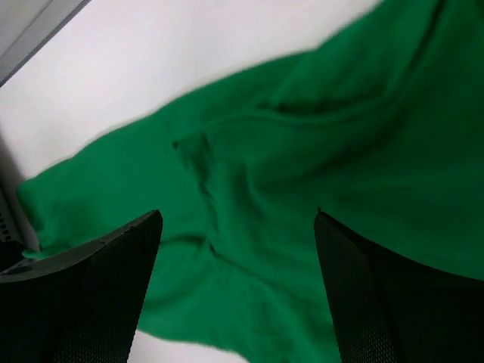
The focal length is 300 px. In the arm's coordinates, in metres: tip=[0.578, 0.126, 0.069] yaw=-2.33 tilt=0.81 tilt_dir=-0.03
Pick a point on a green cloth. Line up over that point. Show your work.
Green cloth: at (360, 128)
Where the gripper would land: (276, 195)
Error right in the image ≈ 0.044 m
Error up in the image ≈ 0.044 m
Image right, in the arm's axes = (cos(yaw), sin(yaw)) = (cos(-2.33), sin(-2.33)) = (-0.688, -0.725)
Image up, in the arm's axes = (-sin(yaw), cos(yaw)) = (0.725, -0.688)
Move = error right × image right + error up × image up = 0.044 × (-0.688, -0.725) + 0.044 × (0.725, -0.688) = (0.002, -0.062) m
New position = tip + move = (0.578, 0.126) + (0.002, -0.062) = (0.580, 0.064) m
Distance to move = √(0.002² + (-0.062)²) = 0.062 m
Lined up before moving (within 0.02 m)? 0.062 ≥ 0.02, so no
